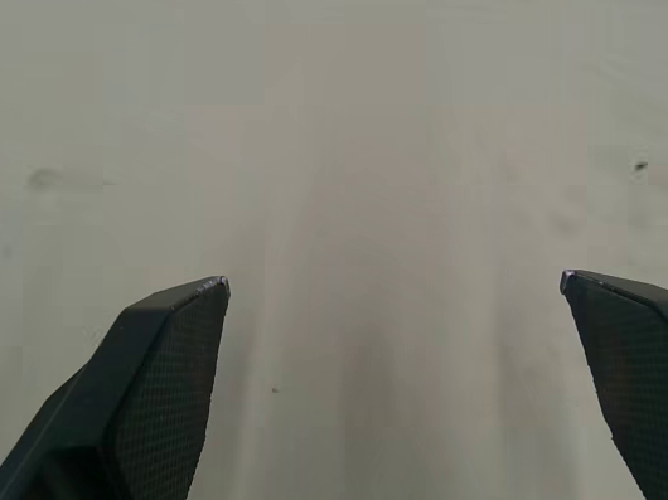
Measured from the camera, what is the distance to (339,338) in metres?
0.140

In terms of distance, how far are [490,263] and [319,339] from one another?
0.058 metres

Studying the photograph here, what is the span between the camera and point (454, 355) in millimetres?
137

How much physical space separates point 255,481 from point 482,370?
0.065 meters

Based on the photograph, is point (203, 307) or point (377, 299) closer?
point (203, 307)

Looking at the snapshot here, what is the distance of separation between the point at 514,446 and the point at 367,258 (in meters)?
0.066

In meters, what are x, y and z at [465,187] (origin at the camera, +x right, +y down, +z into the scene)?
(0.045, -0.021, 0.167)

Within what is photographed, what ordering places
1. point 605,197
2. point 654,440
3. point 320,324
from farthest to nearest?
point 605,197
point 320,324
point 654,440

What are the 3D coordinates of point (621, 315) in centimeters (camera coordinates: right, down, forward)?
(4.7, 1.1, 8.0)

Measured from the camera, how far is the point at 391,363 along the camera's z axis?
136 millimetres

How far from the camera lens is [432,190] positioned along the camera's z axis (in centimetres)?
16.6

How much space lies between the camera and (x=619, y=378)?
0.081 metres

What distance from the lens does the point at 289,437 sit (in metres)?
0.125

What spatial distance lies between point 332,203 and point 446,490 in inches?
3.56

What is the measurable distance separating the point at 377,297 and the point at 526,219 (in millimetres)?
57

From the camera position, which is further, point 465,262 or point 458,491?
point 465,262

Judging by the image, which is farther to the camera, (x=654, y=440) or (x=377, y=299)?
(x=377, y=299)

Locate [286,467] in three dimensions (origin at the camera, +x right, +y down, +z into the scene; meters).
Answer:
(-0.011, 0.053, 0.120)

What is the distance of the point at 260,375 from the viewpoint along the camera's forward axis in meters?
0.134

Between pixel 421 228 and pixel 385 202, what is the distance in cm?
1.5

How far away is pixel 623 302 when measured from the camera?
0.259 ft

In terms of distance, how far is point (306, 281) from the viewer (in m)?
0.149

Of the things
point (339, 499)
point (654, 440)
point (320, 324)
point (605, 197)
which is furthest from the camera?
point (605, 197)
